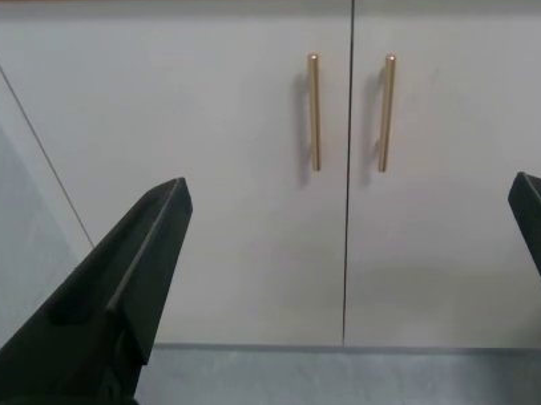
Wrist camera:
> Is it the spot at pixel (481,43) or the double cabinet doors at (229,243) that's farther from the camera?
The double cabinet doors at (229,243)
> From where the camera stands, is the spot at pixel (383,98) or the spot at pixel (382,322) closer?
The spot at pixel (383,98)
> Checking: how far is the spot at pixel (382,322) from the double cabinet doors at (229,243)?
337 millimetres
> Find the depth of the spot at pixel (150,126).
552 millimetres
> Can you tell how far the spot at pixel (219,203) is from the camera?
627 millimetres
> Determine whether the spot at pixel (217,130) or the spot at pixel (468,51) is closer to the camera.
The spot at pixel (468,51)
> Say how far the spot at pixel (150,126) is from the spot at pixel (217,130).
82 millimetres
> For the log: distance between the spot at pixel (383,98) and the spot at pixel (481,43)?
117 millimetres
